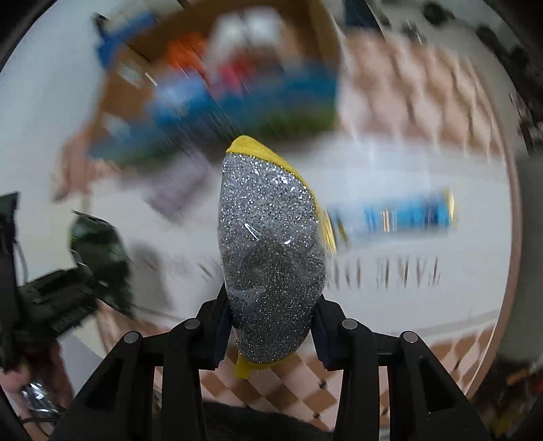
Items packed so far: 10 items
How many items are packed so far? 10 items have been packed so far.
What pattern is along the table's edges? brown and white checks
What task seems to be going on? Small items on a table are being picked up, perhaps to go in a box.
How far is point <439, 243> from me, looking through this camera? In cm, please. No need to be exact. 22 cm
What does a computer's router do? A router passes data between networks, such as a home network and the internet.
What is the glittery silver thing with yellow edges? a scouring sponge
